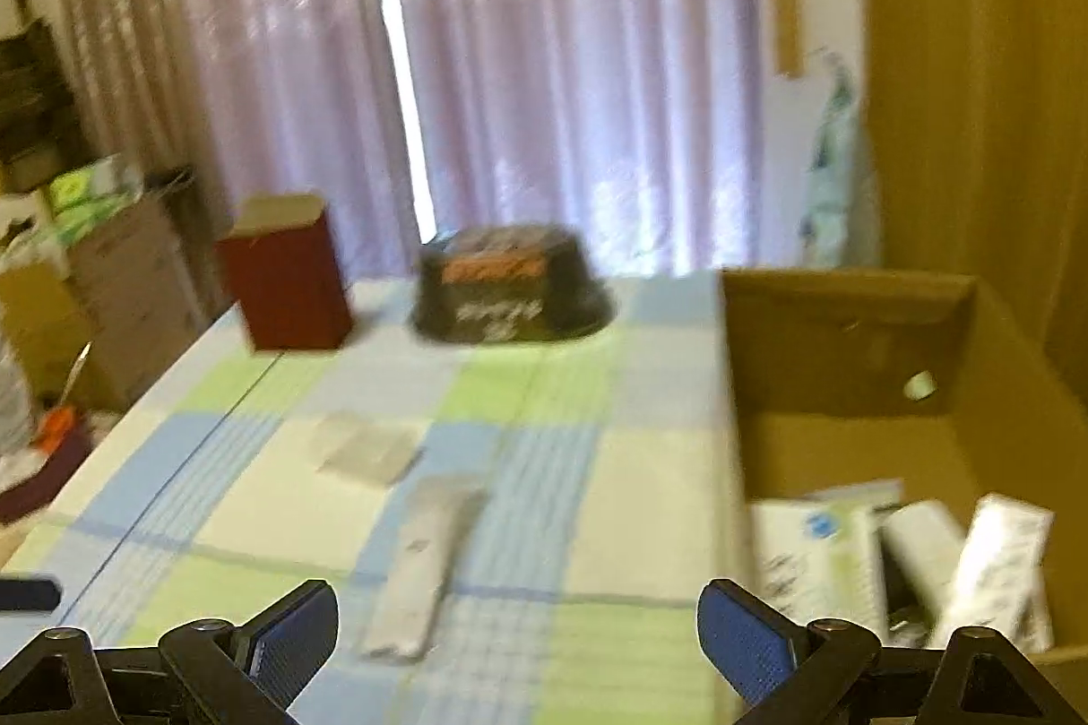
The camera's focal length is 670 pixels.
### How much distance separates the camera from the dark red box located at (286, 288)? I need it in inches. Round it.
25 inches

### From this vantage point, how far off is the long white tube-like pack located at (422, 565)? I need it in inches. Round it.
16 inches

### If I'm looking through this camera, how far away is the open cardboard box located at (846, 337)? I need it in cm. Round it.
45 centimeters

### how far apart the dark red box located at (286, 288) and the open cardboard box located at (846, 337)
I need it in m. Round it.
0.52 meters

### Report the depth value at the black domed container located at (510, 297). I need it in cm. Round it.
63 centimeters

